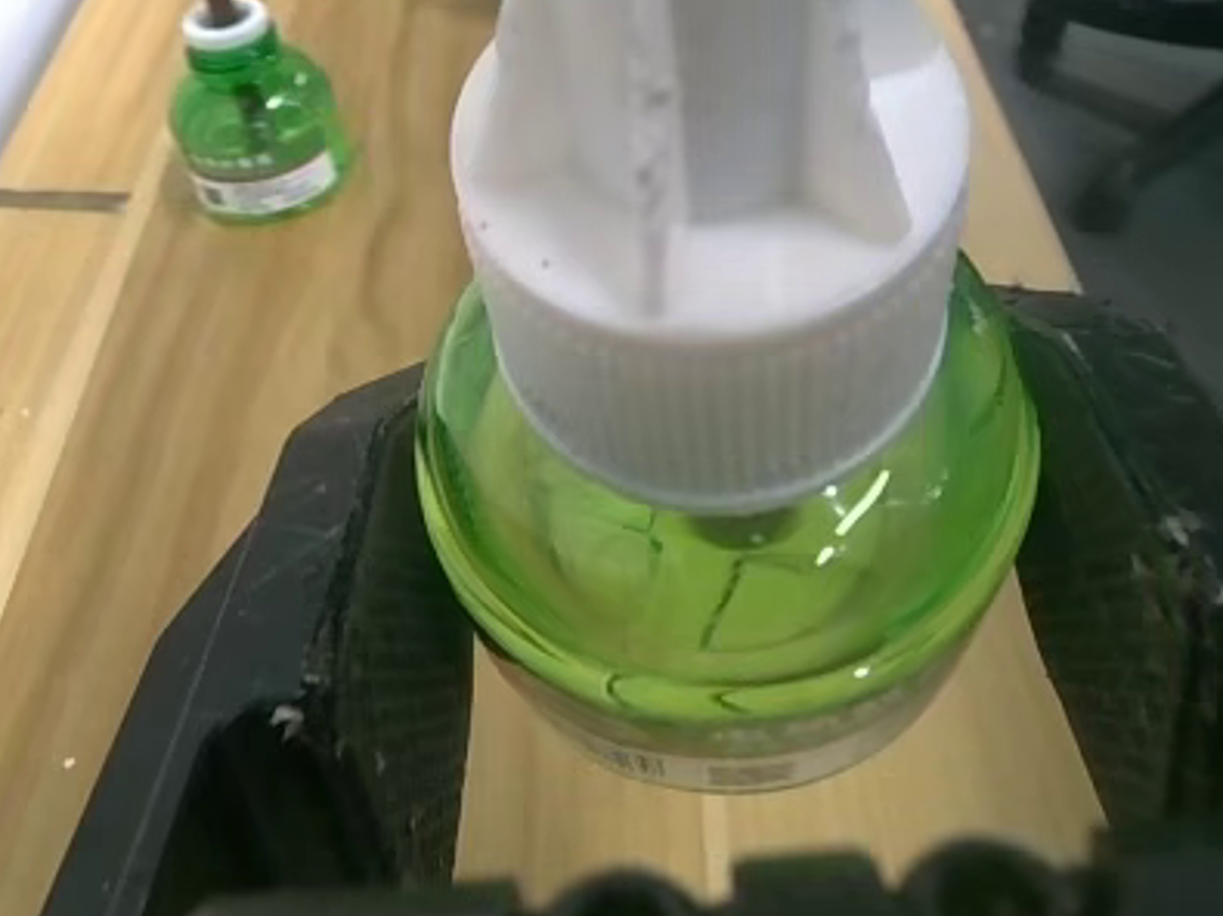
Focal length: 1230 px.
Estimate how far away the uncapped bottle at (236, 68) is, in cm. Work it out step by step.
True span ~ 3.6 cm
Opposite edges: (173, 90), (299, 48)
Span in pixels = sqrt((299 - 173)**2 + (90 - 48)**2) = 133 px
Distance = focal length * true span / span in pixels = 1230 * 3.6 / 133 = 33.3 cm
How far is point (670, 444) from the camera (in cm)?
6.6
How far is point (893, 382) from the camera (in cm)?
6.7
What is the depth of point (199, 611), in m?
0.07
